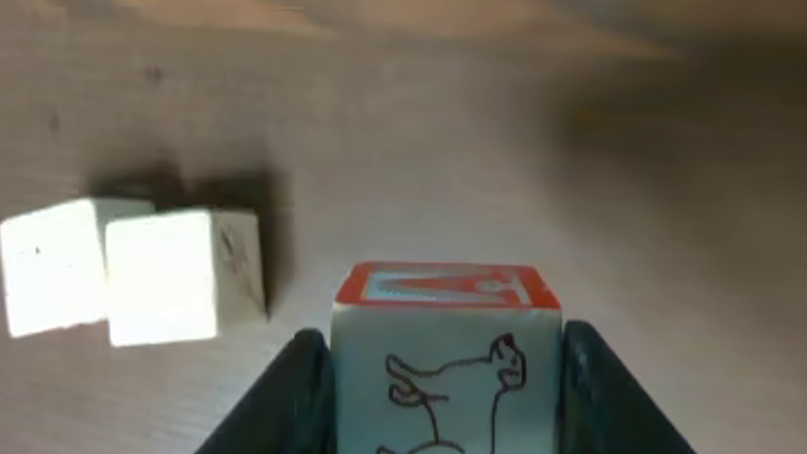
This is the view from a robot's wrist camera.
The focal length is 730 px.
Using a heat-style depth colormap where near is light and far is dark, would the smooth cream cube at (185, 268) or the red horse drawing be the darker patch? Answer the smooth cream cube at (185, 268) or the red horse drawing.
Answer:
The smooth cream cube.
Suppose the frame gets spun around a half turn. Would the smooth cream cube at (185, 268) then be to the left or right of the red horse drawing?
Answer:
Right.
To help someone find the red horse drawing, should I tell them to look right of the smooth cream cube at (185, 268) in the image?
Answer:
Yes.
